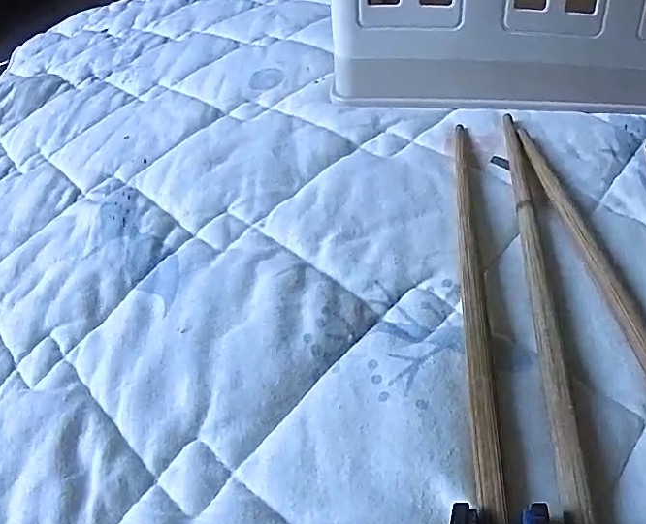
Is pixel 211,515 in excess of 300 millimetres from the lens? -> Nope
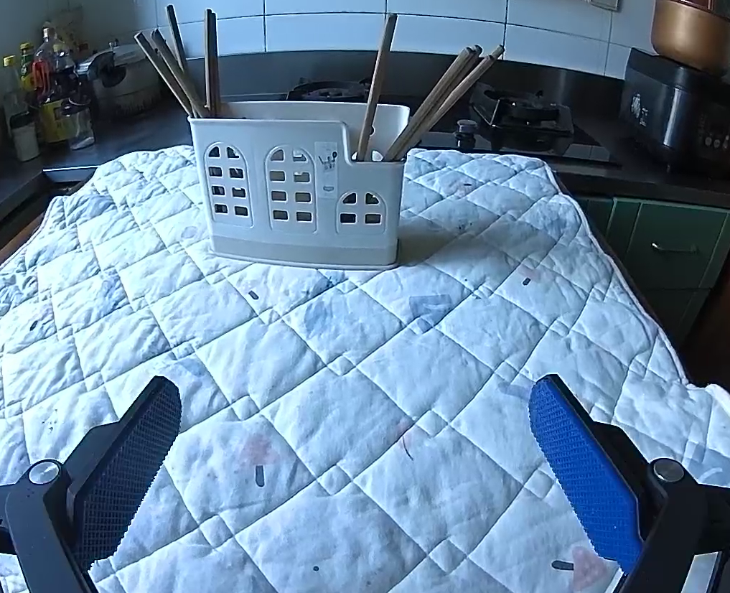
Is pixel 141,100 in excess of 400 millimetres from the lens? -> Yep
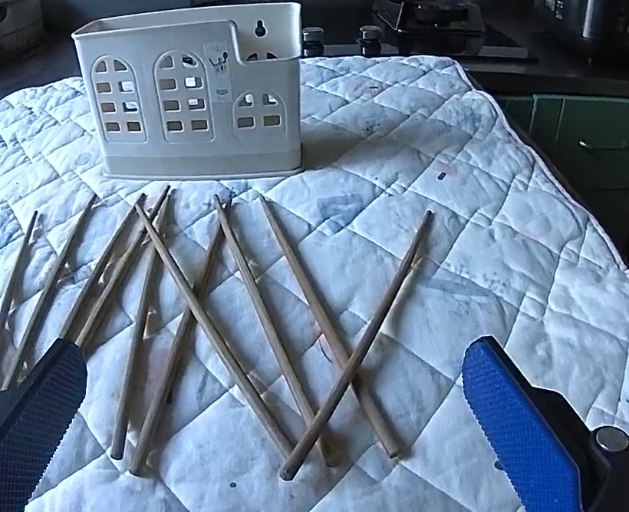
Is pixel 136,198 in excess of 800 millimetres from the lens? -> Nope
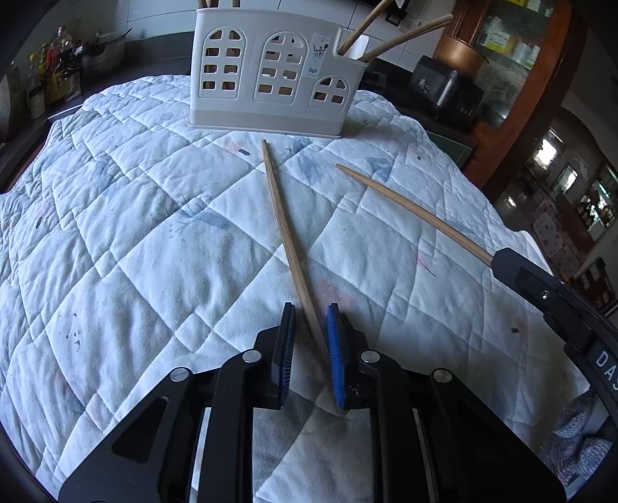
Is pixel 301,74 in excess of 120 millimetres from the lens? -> Yep
